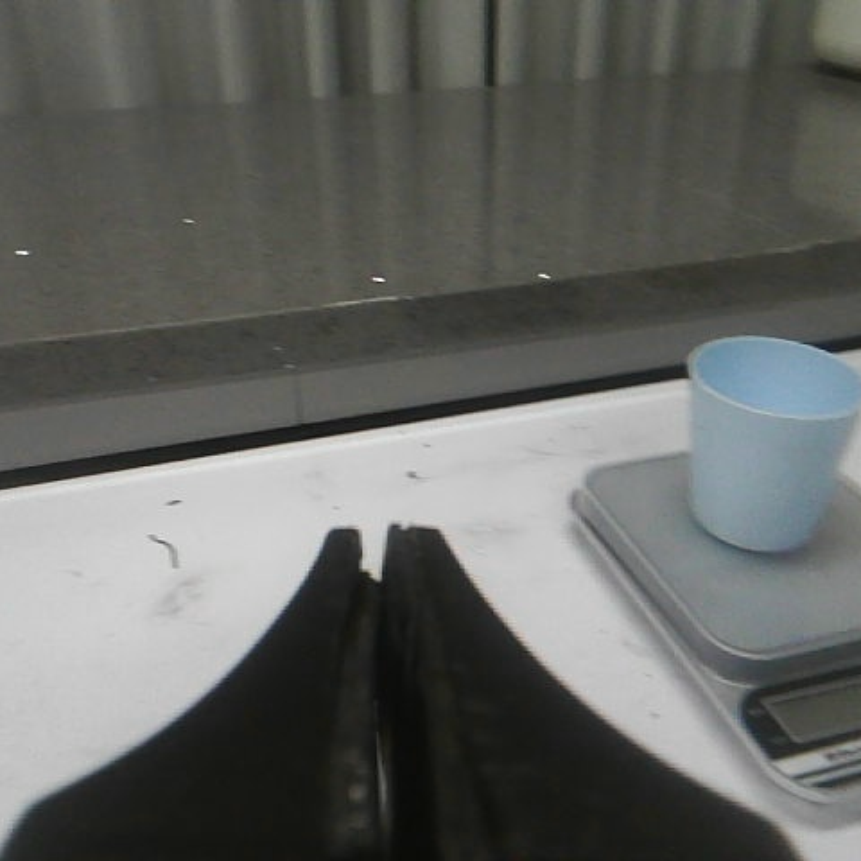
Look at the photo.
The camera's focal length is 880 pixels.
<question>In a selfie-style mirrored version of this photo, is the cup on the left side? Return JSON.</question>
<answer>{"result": "yes"}</answer>
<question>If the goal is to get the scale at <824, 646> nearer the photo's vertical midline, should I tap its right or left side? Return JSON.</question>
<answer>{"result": "right"}</answer>
